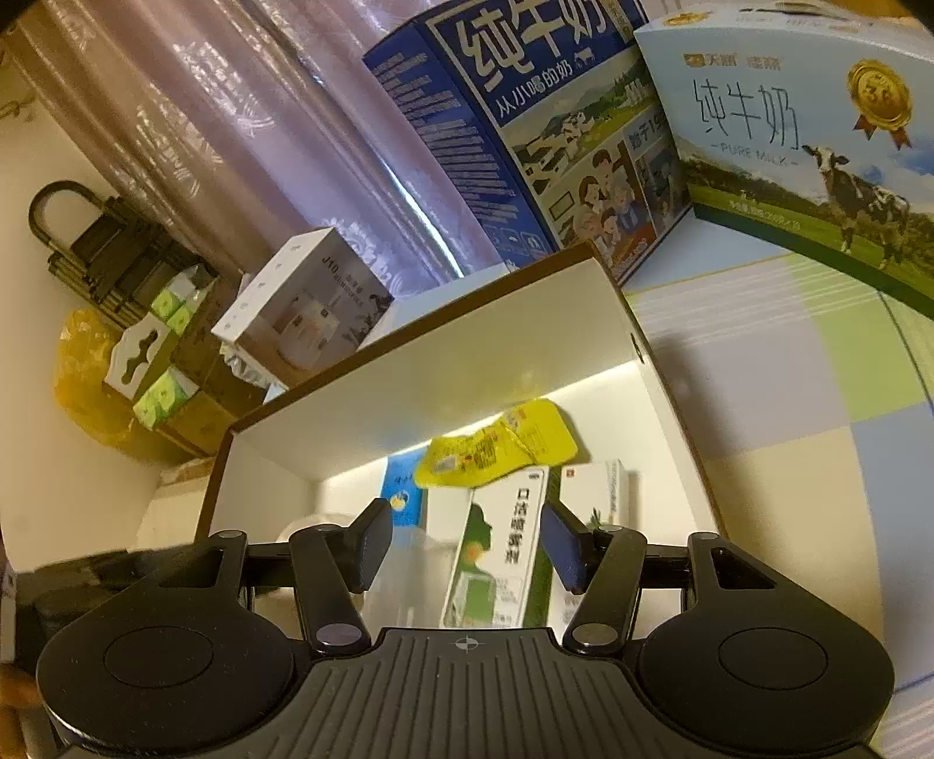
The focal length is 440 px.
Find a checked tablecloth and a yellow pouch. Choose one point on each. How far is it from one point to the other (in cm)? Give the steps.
Checked tablecloth: pixel (818, 380), depth ≈ 23.2 cm
Yellow pouch: pixel (497, 450), depth ≈ 30.8 cm
Difference in the image plane ≈ 23.0 cm
Depth difference = 30.8 - 23.2 = 7.6 cm
Distance = √(difference in the image plane² + depth difference²) = √(23.0² + 7.6²) = 24.2 cm
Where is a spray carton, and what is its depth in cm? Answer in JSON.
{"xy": [508, 549], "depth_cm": 25.9}
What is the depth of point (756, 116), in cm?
22.0
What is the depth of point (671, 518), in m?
0.25
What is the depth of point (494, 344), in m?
0.30
